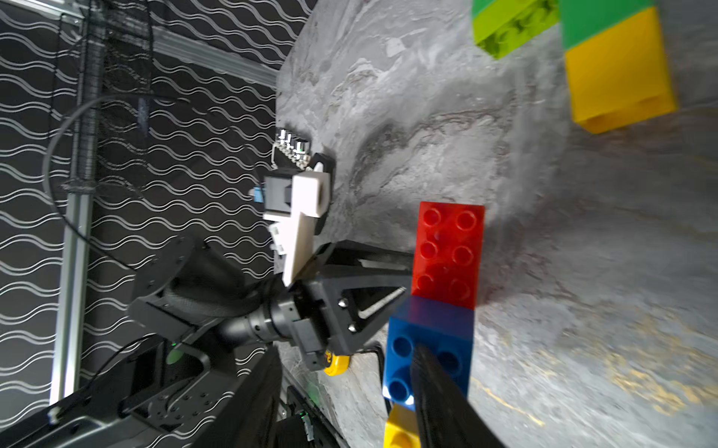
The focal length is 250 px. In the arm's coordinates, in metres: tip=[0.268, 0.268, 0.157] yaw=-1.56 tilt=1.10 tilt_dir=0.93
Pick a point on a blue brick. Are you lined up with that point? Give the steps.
Blue brick: pixel (435, 324)
Where the gripper would land if lowered straight down: (530, 313)
Gap right in the picture ≈ 0.017 m (measured parallel to the ground, though from here the point appears left of the landing spot)
Gap up in the picture ≈ 0.013 m (measured parallel to the ground, though from here the point appears below the landing spot)
Picture right, in the arm's axes = (cos(yaw), sin(yaw)) = (cos(-1.56), sin(-1.56)) = (0.011, -1.000)
Picture up, in the arm's axes = (-sin(yaw), cos(yaw)) = (1.000, 0.011)
Move = gap right × picture right + gap up × picture up = 0.017 × (0.011, -1.000) + 0.013 × (1.000, 0.011) = (0.013, -0.017) m
Target = tip + move = (0.268, 0.268) + (0.013, -0.017) = (0.281, 0.251) m
Length of the move = √(0.013² + (-0.017)²) = 0.021 m
Lined up (within 0.02 m)? 0.021 ≥ 0.02, so no
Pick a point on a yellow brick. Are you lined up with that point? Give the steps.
Yellow brick: pixel (617, 66)
Where the gripper would land if lowered straight down: (530, 313)
Gap right in the picture ≈ 0.058 m
Gap up in the picture ≈ 0.122 m
Picture right, in the arm's axes = (cos(yaw), sin(yaw)) = (cos(-1.56), sin(-1.56)) = (0.011, -1.000)
Picture up, in the arm's axes = (-sin(yaw), cos(yaw)) = (1.000, 0.011)
Move = gap right × picture right + gap up × picture up = 0.058 × (0.011, -1.000) + 0.122 × (1.000, 0.011) = (0.123, -0.057) m
Target = tip + move = (0.268, 0.268) + (0.123, -0.057) = (0.391, 0.211) m
Length of the move = √(0.123² + (-0.057)²) = 0.136 m
Lined up (within 0.02 m)? 0.136 ≥ 0.02, so no
